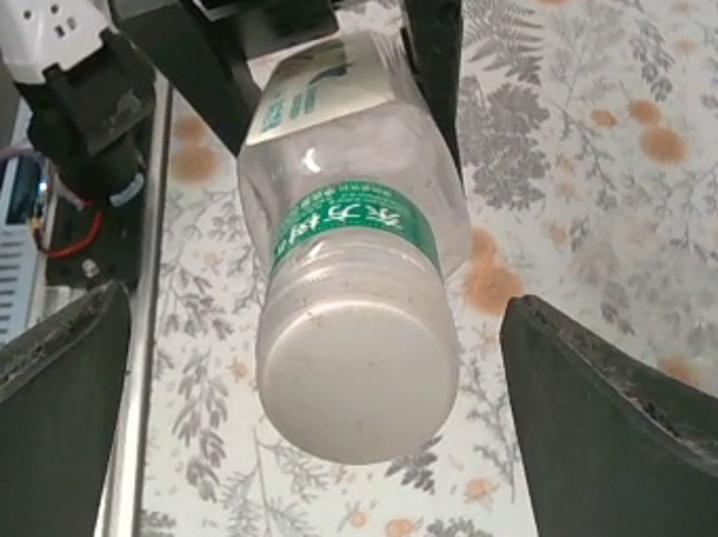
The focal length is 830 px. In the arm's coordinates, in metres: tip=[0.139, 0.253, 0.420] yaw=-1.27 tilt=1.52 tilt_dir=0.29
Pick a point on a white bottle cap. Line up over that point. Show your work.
White bottle cap: at (359, 354)
Going straight down, the gripper lands at: (313, 323)
Gap right in the picture: about 0.008 m
Gap up in the picture: about -0.004 m
Picture right, in the arm's axes = (cos(yaw), sin(yaw)) = (cos(-1.27), sin(-1.27)) = (0.296, -0.955)
Picture up, in the arm's axes = (-sin(yaw), cos(yaw)) = (0.955, 0.296)
Move = gap right * picture right + gap up * picture up = 0.008 * (0.296, -0.955) + (-0.004) * (0.955, 0.296) = (-0.001, -0.009) m
Goal = tip + move = (0.139, 0.253) + (-0.001, -0.009) = (0.138, 0.244) m
Length of the move = sqrt((-0.001)^2 + (-0.009)^2) = 0.009 m
Lined up to begin with (within 0.02 m)? 0.009 < 0.02, so yes
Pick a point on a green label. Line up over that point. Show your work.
Green label: at (350, 203)
Going straight down, the gripper lands at: (313, 323)
Gap right in the picture: about 0.008 m
Gap up in the picture: about 0.040 m
Picture right, in the arm's axes = (cos(yaw), sin(yaw)) = (cos(-1.27), sin(-1.27)) = (0.296, -0.955)
Picture up, in the arm's axes = (-sin(yaw), cos(yaw)) = (0.955, 0.296)
Move = gap right * picture right + gap up * picture up = 0.008 * (0.296, -0.955) + 0.040 * (0.955, 0.296) = (0.041, 0.004) m
Goal = tip + move = (0.139, 0.253) + (0.041, 0.004) = (0.180, 0.257) m
Length of the move = sqrt(0.041^2 + 0.004^2) = 0.041 m
Lined up to begin with (within 0.02 m)? 0.041 >= 0.02, so no
